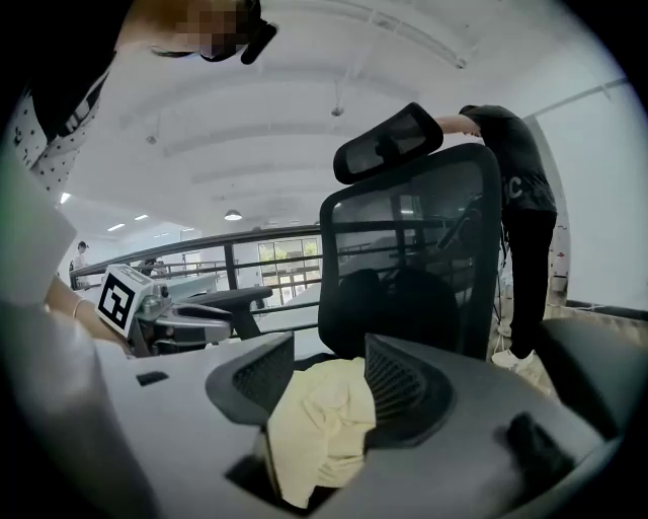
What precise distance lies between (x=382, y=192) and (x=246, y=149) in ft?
14.600

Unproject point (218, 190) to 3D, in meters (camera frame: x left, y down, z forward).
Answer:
(3.835, -2.312, 4.344)

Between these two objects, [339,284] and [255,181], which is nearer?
[339,284]

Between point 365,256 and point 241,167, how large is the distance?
5.157 meters

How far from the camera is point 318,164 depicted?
444.3 cm

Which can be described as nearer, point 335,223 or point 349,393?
point 349,393

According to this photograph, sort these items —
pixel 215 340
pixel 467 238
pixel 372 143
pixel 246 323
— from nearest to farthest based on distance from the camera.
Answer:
pixel 215 340 < pixel 467 238 < pixel 246 323 < pixel 372 143

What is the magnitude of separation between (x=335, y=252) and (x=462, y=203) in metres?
0.362

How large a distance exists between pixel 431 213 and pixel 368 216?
177 millimetres

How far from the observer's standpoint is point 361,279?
15.61 inches

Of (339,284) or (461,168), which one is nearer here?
(461,168)

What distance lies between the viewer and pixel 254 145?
3.124 m

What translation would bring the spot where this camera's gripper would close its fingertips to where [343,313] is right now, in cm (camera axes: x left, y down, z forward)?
(-4.9, 11.0, 31.5)

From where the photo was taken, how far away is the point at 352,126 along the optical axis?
3.000 m

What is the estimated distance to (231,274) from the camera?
100.1cm

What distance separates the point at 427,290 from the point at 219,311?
1.268ft

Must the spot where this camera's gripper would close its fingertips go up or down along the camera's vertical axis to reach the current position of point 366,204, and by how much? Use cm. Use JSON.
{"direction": "up", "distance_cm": 21.1}

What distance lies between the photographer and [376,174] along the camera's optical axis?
0.436 metres

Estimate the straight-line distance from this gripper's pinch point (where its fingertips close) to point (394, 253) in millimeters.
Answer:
292

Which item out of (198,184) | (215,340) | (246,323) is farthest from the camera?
(198,184)

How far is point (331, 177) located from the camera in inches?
205.78

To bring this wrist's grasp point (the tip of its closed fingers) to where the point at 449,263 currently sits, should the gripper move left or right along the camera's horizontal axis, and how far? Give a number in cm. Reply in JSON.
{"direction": "right", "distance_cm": 23.4}

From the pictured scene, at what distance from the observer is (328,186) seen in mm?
5647

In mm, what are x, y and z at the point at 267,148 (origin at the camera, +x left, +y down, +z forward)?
(1614, -2855, 3361)

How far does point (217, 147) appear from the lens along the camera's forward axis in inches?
109.08

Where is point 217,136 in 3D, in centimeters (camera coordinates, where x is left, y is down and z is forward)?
(259.2, -279.3, 249.6)

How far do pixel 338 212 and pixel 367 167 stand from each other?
176 mm
